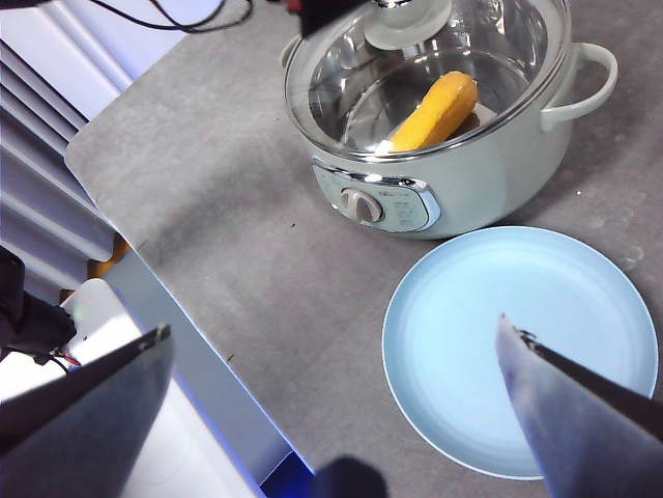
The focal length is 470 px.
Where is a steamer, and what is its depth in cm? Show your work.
Position in the image: (488, 183)
Edges: (291, 119), (574, 119)
Span in pixels = 574 - 291 = 283 px
True span ≈ 22.4 cm
Depth = focal length · true span / span in pixels = 470 · 22.4 / 283 = 37.2 cm
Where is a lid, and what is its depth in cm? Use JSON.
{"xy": [342, 82], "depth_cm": 47.3}
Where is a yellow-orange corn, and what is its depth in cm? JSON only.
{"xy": [437, 109], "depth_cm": 41.8}
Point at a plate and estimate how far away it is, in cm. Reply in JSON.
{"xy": [466, 322], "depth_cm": 40.4}
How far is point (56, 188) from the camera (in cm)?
152.4
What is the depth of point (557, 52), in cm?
34.1
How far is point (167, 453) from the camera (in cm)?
44.6
